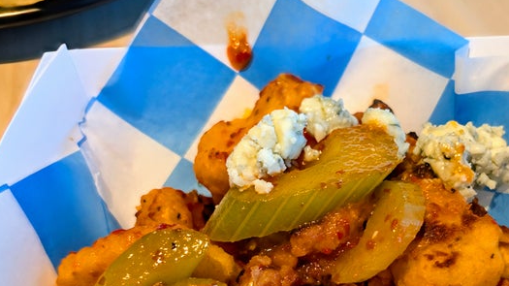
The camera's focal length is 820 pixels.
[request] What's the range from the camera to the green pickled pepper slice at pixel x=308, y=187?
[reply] 8.0 inches from the camera.
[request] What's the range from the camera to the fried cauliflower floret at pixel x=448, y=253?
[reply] 7.9 inches from the camera.
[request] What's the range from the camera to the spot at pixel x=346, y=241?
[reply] 8.3 inches from the camera.
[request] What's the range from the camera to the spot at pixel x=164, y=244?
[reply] 7.7 inches from the camera.
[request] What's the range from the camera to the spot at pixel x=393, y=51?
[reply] 10.0 inches from the camera.
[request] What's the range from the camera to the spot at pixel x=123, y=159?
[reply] 9.7 inches from the camera.
